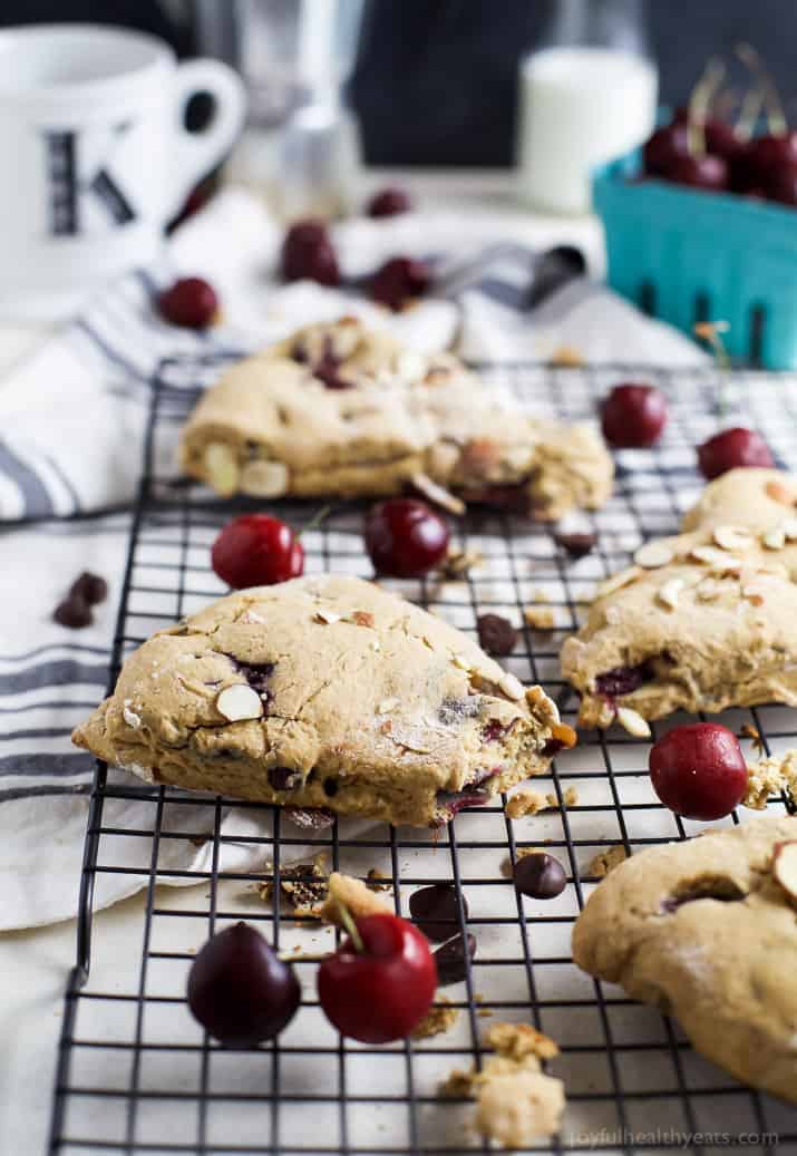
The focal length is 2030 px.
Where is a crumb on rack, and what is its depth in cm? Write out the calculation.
Pixel: (512, 1087)
Opposite edges: (508, 1023), (515, 1147)
Span in pixels = √((515 − 508)² + (1147 − 1023)²) = 124 px
Real span ≈ 2.3 cm
Distance = focal length × real span / span in pixels = 2030 × 2.3 / 124 = 37.7 cm
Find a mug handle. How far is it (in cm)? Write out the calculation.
Pixel: (214, 132)
Opposite edges: (173, 215), (220, 61)
Span in pixels = √((220 − 173)² + (215 − 61)²) = 161 px
Real span ≈ 5.7 cm
Distance = focal length × real span / span in pixels = 2030 × 5.7 / 161 = 71.9 cm
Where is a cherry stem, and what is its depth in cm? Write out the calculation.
Pixel: (719, 356)
Opposite edges: (711, 321), (721, 420)
Span in pixels = √((721 − 711)² + (420 − 321)²) = 100 px
Real span ≈ 3.0 cm
Distance = focal length × real span / span in pixels = 2030 × 3.0 / 100 = 60.9 cm
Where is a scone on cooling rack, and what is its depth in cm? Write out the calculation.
Pixel: (327, 707)
Opposite edges: (115, 692), (570, 727)
Span in pixels = √((570 − 115)² + (727 − 692)²) = 456 px
Real span ≈ 10.0 cm
Distance = focal length × real span / span in pixels = 2030 × 10.0 / 456 = 44.5 cm
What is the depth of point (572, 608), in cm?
52.4
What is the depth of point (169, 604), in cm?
52.2
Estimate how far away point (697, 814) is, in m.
0.443
